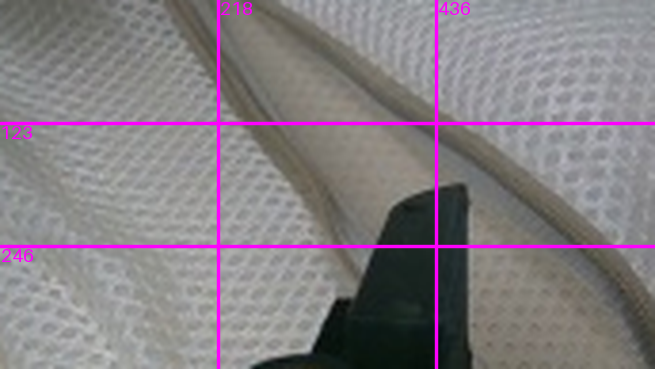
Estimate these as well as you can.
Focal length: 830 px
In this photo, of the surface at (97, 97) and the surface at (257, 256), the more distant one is the surface at (97, 97).
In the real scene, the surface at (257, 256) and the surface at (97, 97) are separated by 0.06 m, point to point.
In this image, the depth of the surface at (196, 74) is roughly 0.22 m.
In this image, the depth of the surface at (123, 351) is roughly 0.17 m.
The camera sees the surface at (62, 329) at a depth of 0.17 m.
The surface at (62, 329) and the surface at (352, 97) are 0.08 m apart.
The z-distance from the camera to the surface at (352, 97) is 0.20 m.
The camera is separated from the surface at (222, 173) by 0.20 m.
